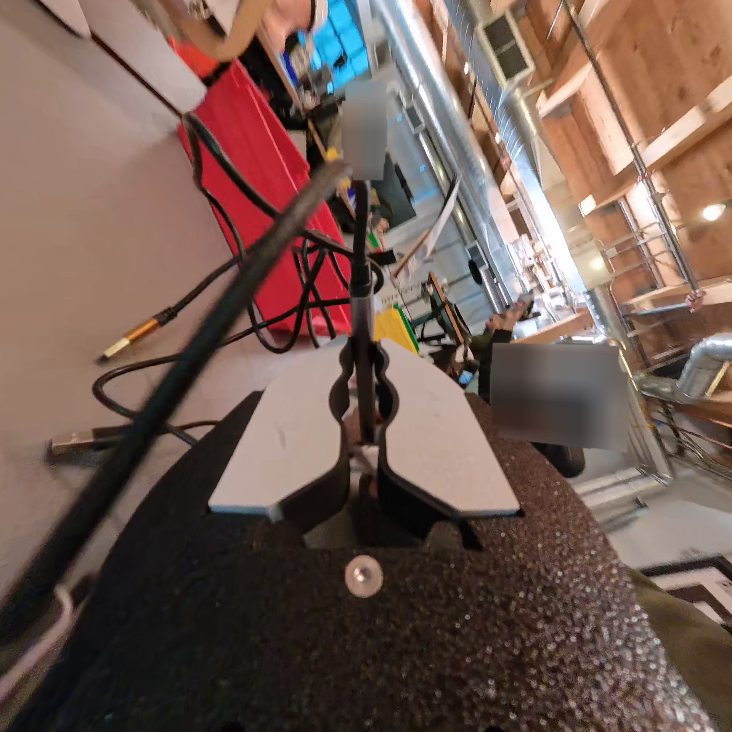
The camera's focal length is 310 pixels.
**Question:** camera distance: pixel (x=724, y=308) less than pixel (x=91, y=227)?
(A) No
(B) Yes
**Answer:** A

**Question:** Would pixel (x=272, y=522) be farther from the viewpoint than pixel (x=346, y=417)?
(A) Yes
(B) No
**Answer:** B

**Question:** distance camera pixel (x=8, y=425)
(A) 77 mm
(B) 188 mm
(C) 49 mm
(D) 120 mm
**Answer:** D

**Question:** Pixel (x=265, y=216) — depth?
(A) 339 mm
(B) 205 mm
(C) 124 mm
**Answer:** A

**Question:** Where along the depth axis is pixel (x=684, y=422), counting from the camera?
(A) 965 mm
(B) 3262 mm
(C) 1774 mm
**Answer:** B

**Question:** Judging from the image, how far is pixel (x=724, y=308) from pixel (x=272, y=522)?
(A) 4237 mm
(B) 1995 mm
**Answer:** A

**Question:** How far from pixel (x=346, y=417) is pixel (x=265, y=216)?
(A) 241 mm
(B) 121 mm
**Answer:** A

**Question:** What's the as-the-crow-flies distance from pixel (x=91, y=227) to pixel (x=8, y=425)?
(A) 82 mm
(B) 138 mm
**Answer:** B

